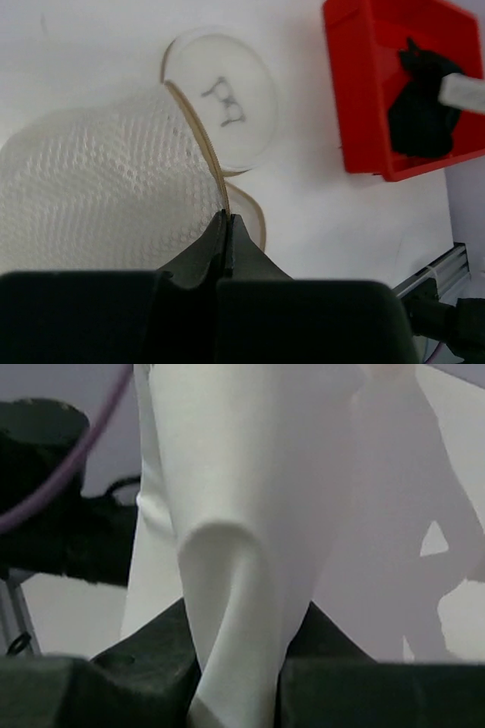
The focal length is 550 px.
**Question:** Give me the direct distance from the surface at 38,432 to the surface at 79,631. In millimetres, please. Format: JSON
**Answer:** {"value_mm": 404}

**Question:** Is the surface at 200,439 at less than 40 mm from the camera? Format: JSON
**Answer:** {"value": false}

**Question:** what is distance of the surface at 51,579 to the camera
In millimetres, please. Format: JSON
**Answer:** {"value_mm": 778}

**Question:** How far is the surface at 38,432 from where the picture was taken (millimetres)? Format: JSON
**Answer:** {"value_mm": 336}

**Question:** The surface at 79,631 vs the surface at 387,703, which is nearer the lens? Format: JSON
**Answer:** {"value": "surface at 387,703"}

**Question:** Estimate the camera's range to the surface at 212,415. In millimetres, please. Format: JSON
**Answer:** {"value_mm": 77}

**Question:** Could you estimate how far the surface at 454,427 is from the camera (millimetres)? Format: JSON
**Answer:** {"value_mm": 725}

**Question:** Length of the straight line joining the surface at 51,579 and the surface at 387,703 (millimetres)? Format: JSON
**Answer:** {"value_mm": 793}

